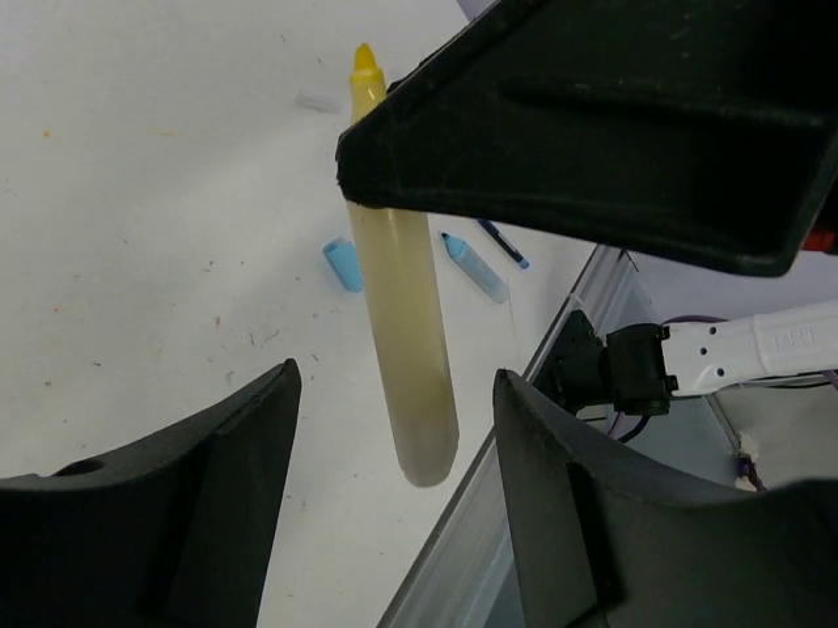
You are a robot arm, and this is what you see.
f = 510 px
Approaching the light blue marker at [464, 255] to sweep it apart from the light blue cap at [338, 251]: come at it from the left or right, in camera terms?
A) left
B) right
A
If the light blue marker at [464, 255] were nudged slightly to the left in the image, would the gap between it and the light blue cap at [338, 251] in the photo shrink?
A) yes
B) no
A
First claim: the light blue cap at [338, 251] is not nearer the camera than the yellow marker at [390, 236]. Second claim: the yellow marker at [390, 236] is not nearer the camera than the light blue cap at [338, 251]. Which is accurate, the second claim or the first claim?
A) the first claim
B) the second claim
A
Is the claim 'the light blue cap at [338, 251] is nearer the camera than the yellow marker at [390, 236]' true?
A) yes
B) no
B
